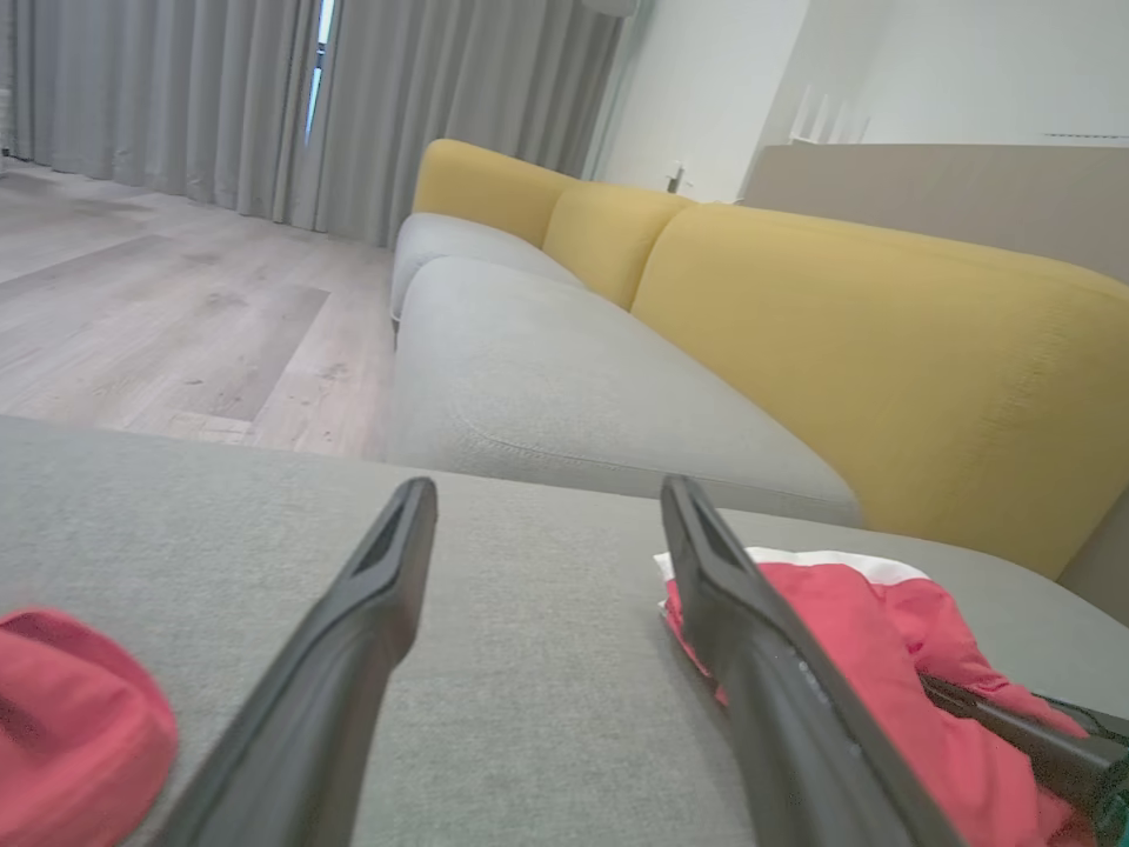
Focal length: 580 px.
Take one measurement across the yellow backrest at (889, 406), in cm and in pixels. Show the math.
True size ≈ 40.0 cm
Edges: (862, 507), (935, 239)
Size in pixels = √((935 - 862)² + (507 - 239)²) = 278 px
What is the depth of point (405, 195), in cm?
324.5
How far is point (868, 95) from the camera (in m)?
1.66
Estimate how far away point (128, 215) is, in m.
2.32
